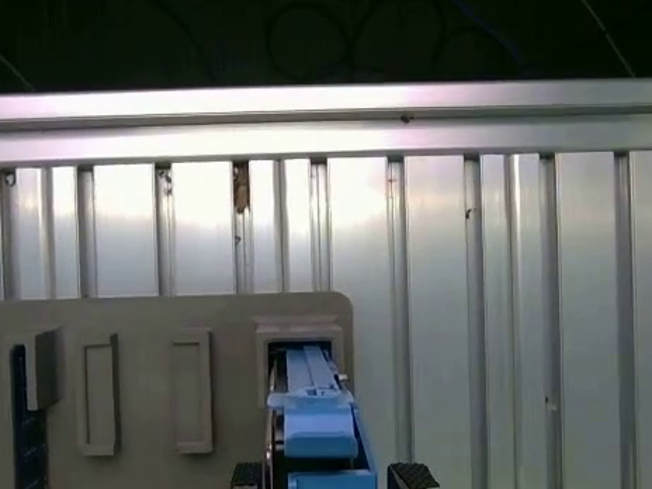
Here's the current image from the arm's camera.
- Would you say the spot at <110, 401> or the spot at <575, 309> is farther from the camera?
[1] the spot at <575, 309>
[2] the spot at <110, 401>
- 1
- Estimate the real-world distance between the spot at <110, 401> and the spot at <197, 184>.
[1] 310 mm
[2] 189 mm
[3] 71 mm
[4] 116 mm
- 4
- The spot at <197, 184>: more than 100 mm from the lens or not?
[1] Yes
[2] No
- 1
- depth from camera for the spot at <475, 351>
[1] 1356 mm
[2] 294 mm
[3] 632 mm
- 2
